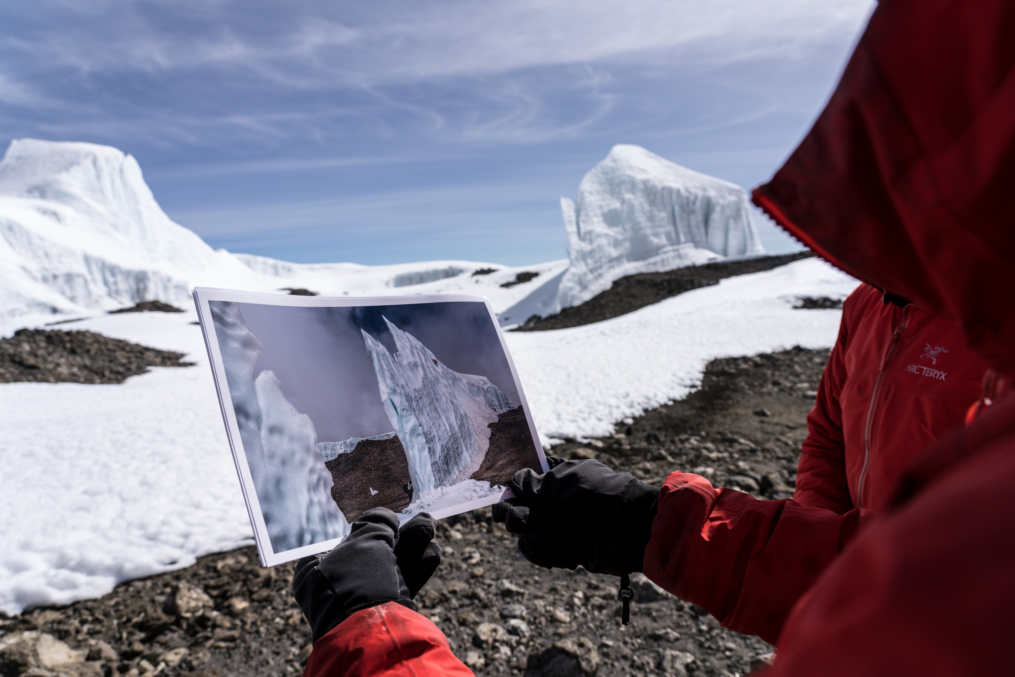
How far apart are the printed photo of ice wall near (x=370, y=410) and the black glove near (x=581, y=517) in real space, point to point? approximately 28.3 cm
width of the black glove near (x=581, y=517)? approximately 12.4 cm
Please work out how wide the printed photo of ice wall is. approximately 36.0 cm
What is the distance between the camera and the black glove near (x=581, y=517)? approximately 72.6 cm
